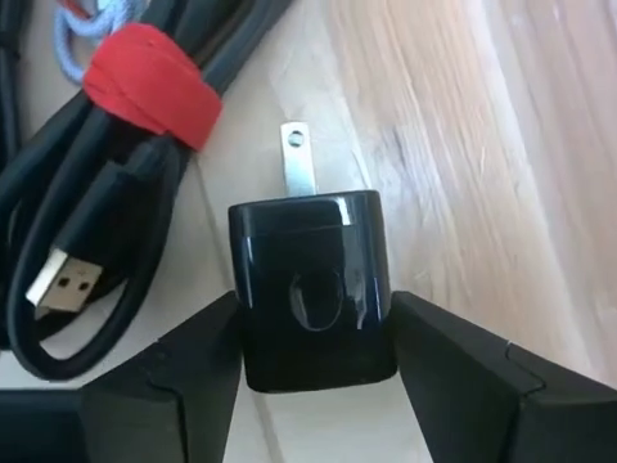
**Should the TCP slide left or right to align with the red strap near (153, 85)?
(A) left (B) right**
A

